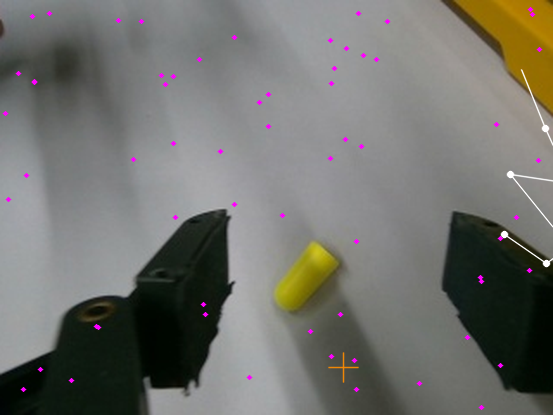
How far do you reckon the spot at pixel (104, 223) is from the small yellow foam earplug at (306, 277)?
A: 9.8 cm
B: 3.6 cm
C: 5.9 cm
A: 9.8 cm
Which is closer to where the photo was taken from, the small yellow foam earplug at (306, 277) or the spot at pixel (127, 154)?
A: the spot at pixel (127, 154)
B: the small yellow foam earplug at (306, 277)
B: the small yellow foam earplug at (306, 277)
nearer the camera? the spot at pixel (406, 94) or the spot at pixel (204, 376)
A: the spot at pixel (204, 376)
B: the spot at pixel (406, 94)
A: the spot at pixel (204, 376)
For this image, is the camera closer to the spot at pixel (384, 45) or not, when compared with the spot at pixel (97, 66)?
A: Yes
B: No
A: Yes
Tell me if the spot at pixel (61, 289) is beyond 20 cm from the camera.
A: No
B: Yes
A: No
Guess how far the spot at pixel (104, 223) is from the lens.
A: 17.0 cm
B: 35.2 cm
A: 17.0 cm
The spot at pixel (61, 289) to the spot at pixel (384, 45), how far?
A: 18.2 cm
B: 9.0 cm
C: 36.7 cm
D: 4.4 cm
A: 18.2 cm
